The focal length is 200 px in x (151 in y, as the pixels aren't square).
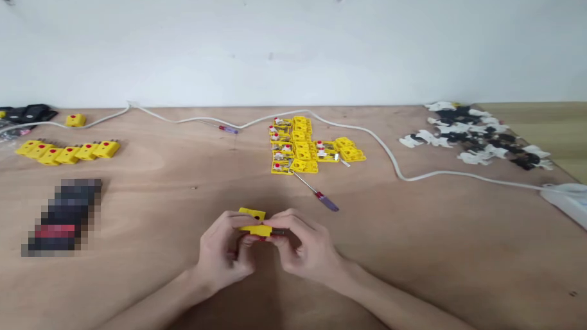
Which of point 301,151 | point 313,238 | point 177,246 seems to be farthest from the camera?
point 301,151

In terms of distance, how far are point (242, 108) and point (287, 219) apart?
440 millimetres

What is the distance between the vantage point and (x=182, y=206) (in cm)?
36.5

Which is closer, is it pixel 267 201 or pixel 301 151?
pixel 267 201

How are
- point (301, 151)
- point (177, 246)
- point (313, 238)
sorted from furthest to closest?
point (301, 151), point (177, 246), point (313, 238)

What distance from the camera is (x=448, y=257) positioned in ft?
1.32

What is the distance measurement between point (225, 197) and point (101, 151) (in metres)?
0.32

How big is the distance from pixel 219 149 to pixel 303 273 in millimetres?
339

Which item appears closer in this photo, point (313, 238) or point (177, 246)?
point (313, 238)

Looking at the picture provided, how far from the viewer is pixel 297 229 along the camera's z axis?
26.7cm

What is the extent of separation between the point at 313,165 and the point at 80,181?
48.1cm

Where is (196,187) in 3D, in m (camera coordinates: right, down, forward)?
(-0.197, 0.063, 0.389)

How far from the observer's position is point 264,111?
1.839 feet

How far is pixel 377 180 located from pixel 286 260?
296mm

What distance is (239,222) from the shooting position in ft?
0.87

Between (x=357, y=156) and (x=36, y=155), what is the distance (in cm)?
72.8

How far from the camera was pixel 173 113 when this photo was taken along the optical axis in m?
0.49

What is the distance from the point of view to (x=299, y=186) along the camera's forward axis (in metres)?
0.43

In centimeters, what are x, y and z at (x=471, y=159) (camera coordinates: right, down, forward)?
(39.0, -2.1, 56.1)

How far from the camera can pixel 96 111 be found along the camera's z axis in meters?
0.46

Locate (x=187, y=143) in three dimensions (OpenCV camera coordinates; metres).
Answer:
(-0.251, -0.066, 0.443)

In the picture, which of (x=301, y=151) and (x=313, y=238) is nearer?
(x=313, y=238)

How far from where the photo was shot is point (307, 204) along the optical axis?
0.41 m
